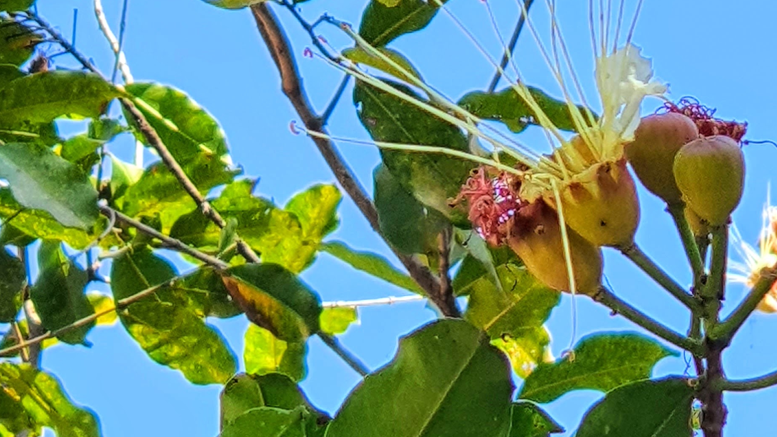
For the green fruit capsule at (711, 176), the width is 1.4 centimeters.
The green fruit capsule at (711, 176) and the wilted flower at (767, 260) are 32.0 centimeters apart.
